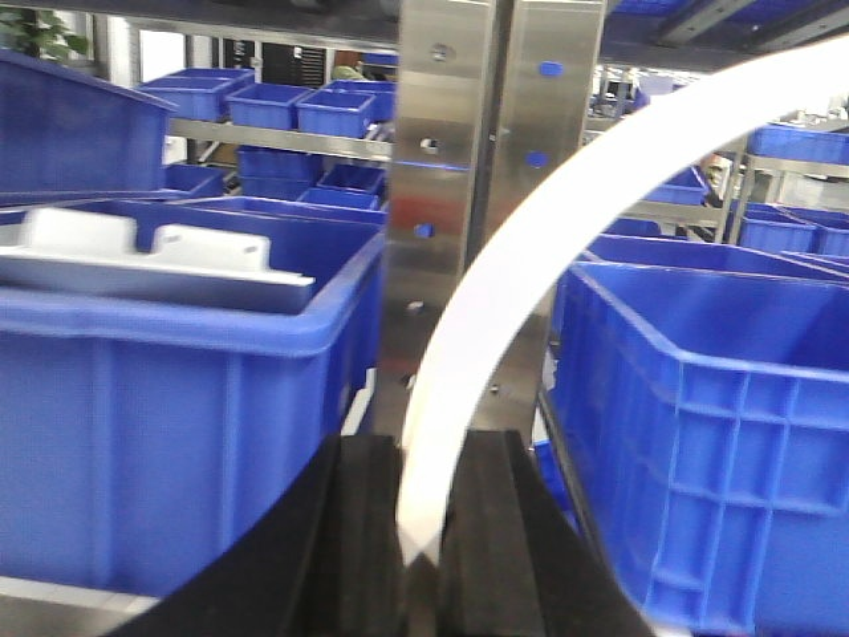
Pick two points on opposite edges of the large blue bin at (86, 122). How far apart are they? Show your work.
Physical size ≈ 14.8 cm
Edges: (86, 76), (86, 190)
Size in pixels = 190 - 76 = 114 px
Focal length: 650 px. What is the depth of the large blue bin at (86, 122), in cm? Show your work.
Depth = focal length × physical size / size in pixels = 650 × 14.8 / 114 = 84.4 cm
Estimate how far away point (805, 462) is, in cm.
35.2
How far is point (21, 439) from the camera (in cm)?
34.0
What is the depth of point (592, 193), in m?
0.104
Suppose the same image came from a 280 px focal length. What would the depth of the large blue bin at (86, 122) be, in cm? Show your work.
Depth = focal length × physical size / size in pixels = 280 × 14.8 / 114 = 36.4 cm
